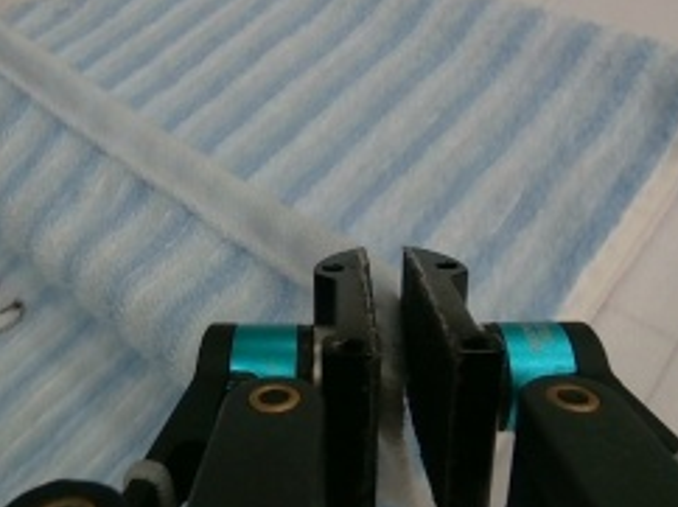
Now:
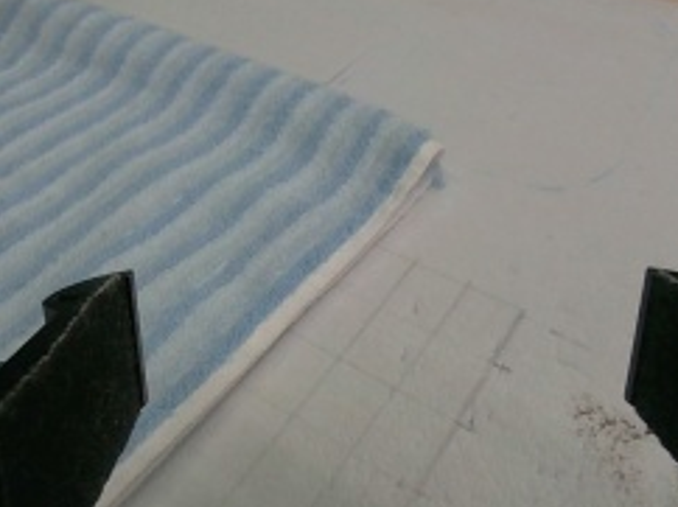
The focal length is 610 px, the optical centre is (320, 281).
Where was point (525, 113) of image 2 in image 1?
out of view
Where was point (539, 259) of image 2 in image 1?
out of view
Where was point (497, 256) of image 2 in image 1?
out of view
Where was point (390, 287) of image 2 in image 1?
[648, 383]
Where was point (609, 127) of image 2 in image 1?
out of view
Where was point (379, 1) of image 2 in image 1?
out of view
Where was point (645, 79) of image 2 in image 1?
out of view
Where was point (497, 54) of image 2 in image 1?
out of view
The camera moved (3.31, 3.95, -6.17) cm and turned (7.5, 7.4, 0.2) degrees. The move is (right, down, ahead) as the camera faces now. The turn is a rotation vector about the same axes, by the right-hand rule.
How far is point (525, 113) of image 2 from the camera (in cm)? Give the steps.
In image 1: out of view, so can't triangulate
Depth by eye ≈ 27.0 cm
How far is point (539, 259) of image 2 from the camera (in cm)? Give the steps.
In image 1: out of view, so can't triangulate
Depth by eye ≈ 21.0 cm
